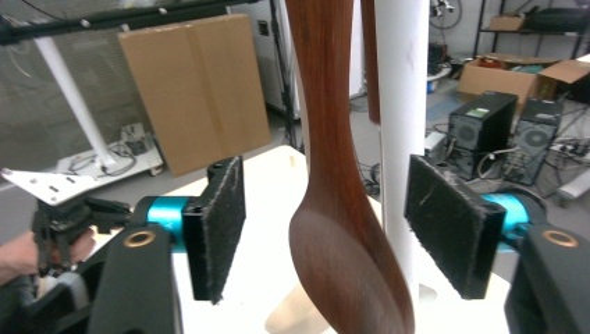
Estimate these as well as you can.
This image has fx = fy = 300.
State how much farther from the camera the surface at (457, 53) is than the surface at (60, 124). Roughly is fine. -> 0.8 metres
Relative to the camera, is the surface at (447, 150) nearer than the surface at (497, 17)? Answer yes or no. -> yes
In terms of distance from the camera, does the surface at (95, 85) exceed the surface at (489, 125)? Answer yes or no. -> yes
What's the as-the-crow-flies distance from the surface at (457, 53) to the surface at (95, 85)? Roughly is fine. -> 3.2 metres
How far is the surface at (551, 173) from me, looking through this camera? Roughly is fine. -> 1.6 metres
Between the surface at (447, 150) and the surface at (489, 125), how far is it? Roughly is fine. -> 0.2 metres
